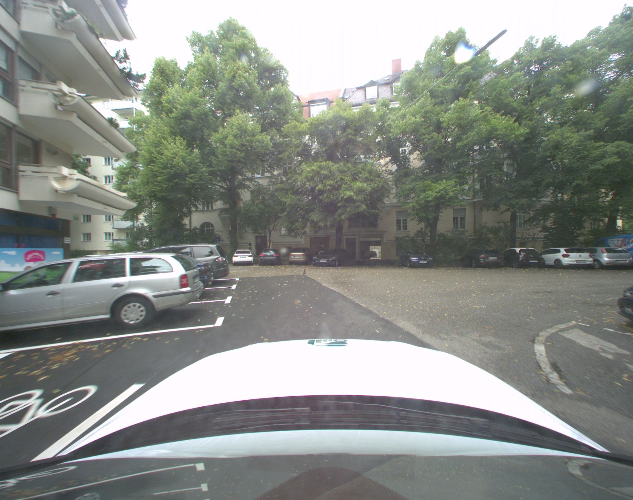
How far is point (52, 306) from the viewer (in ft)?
15.1

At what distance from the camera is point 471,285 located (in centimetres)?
888

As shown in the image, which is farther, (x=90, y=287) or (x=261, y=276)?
(x=261, y=276)

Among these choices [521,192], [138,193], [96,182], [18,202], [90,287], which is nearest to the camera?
[90,287]

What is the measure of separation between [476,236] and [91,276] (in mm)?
24566

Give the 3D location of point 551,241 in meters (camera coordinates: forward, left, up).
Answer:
(19.70, -19.56, 0.69)

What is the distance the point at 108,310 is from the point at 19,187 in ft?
24.2

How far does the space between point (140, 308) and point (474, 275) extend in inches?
504

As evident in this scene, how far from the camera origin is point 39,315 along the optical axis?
4.58 meters

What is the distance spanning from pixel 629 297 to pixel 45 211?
16.7 m

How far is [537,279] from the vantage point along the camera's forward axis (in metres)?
10.2

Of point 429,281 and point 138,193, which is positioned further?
point 138,193

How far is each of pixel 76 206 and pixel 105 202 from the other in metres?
1.12

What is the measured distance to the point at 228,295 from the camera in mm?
8190

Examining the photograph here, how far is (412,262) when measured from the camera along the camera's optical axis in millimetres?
17364

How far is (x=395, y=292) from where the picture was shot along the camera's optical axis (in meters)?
7.84

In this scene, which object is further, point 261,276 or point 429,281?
point 261,276

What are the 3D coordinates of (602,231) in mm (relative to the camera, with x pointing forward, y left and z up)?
(19538, -23852, 1524)

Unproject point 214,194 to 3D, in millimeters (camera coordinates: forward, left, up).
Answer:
(20870, 8565, 4616)

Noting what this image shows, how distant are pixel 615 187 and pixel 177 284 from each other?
30992mm

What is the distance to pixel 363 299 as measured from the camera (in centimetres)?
691

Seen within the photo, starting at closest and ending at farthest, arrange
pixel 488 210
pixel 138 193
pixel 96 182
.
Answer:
pixel 96 182, pixel 138 193, pixel 488 210

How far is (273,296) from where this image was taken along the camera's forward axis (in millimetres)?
7317
